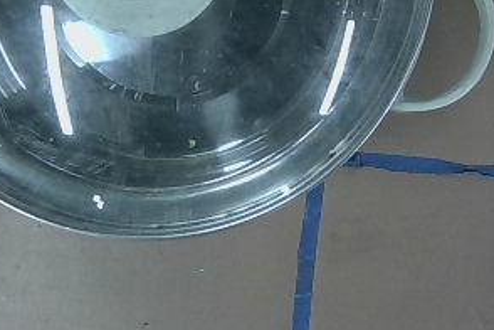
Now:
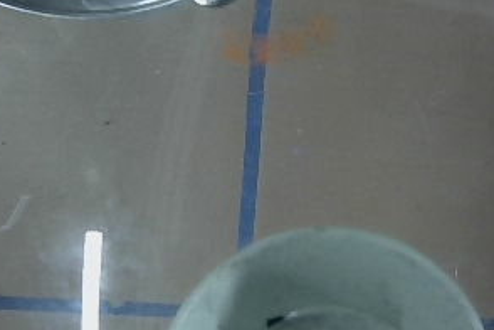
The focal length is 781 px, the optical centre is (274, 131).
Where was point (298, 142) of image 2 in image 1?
out of view
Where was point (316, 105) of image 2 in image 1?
[367, 309]
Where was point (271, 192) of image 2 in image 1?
out of view
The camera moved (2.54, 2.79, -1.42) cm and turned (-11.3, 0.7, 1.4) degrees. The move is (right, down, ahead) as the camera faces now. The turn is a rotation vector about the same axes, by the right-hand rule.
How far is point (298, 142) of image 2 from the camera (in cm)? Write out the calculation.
Same point in image 1: out of view, so can't triangulate
Depth ≈ 50.5 cm
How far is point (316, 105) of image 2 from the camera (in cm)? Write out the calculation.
Same point in image 1: (367, 309)
Lens distortion: small
With the camera's turn undone = (367, 309) rotated by (11.3, -0.7, -1.4) degrees = (358, 150)
Shift in y = 150 - 105 = 45 px
Pixels from centre = 150 - 131 = 19 px
Depth = (focal length × move down - pixels from centre × move ahead) / shift = (781 × 2.79 - 19 × (-1.42)) / 45 = (2178.99 - (-26.98)) / 45 = 2205.97 / 45 = 49.0 cm
